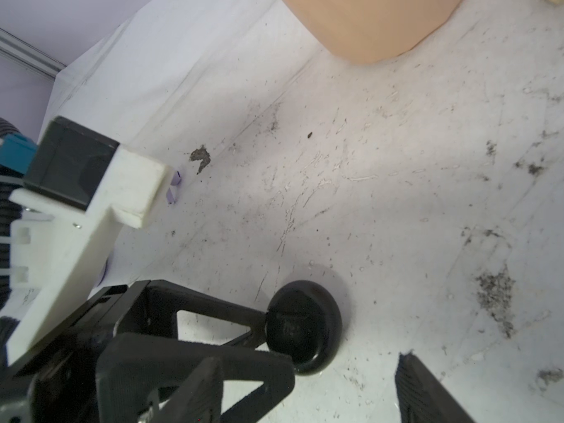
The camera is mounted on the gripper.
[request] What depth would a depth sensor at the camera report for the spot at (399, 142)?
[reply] Roughly 16.9 cm.
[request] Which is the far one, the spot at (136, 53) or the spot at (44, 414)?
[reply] The spot at (136, 53).
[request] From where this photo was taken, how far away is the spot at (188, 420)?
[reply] Roughly 7.4 cm.
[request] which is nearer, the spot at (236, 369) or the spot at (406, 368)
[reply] The spot at (406, 368).
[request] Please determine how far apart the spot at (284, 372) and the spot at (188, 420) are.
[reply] Roughly 6.8 cm.
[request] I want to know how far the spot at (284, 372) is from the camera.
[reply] Roughly 13.3 cm.
